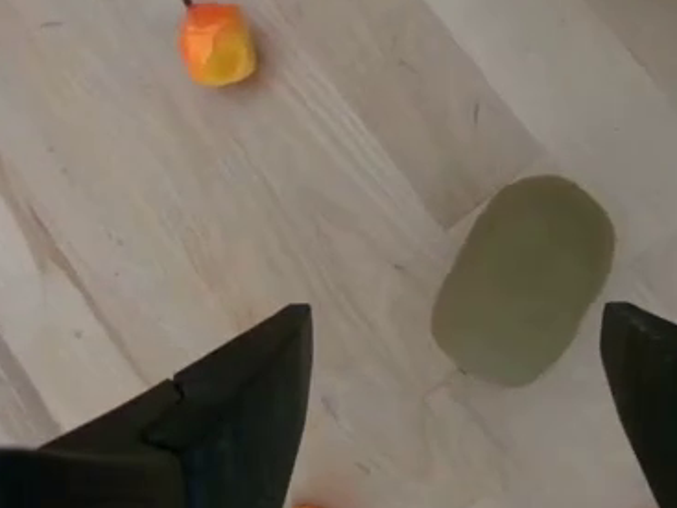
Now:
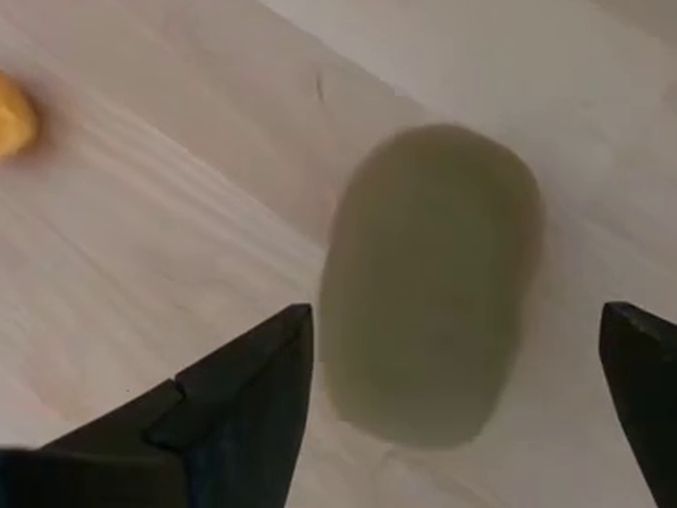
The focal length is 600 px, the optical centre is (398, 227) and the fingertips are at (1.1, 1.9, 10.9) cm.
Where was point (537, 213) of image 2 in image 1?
[604, 257]
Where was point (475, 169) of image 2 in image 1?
[579, 217]
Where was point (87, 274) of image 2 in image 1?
[257, 188]
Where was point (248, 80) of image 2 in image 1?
[426, 91]
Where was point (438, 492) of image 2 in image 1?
[468, 420]
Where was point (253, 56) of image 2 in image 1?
[436, 75]
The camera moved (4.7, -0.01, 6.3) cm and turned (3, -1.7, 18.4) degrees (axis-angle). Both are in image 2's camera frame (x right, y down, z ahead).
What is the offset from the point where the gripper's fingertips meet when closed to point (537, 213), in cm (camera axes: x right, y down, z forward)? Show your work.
Match in image 1: (604, 257)
Lens distortion: small
With the camera's turn undone = (604, 257) rotated by (-3, 1.7, -18.4) degrees = (628, 218)
Parallax in x = 628 - 537 = 91 px
Pixels from centre = 628 - 398 = 230 px
Depth = (focal length × move right - pixels from centre × move ahead) / parallax = (600 × 4.7 - 230 × 6.3) / 91 = (2820 - 1449) / 91 = 1371 / 91 = 15.1 cm
Right of the camera = (x - centre x) × depth / focal length = (537 - 398) × 15.1 / 600 = 3.5 cm
Down from the camera = (y - centre y) × depth / focal length = (213 - 227) × 15.1 / 600 = -0.4 cm
Offset = (right, down, depth) - fingertips = (3.5, -0.4, 15.1) - (1.1, 1.9, 10.9) = (2.4, -2.3, 4.2) cm
Would closing now pinch that exact spot? no
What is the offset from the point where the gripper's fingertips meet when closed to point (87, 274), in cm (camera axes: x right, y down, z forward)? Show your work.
Match in image 1: (257, 188)
Lens distortion: small
With the camera's turn undone = (257, 188) rotated by (-3, 1.7, -18.4) degrees = (275, 262)
Parallax in x = 275 - 87 = 188 px
Pixels from centre = 275 - 398 = -123 px
Depth = (focal length × move right - pixels from centre × move ahead) / parallax = (600 × 4.7 - (-123) × 6.3) / 188 = (2820 - (-774.9)) / 188 = 3594.9 / 188 = 19.1 cm
Right of the camera = (x - centre x) × depth / focal length = (87 - 398) × 19.1 / 600 = -9.9 cm
Down from the camera = (y - centre y) × depth / focal length = (274 - 227) × 19.1 / 600 = 1.5 cm
Offset = (right, down, depth) - fingertips = (-9.9, 1.5, 19.1) - (1.1, 1.9, 10.9) = (-11.0, -0.4, 8.2) cm
Would closing now pinch that exact spot? no
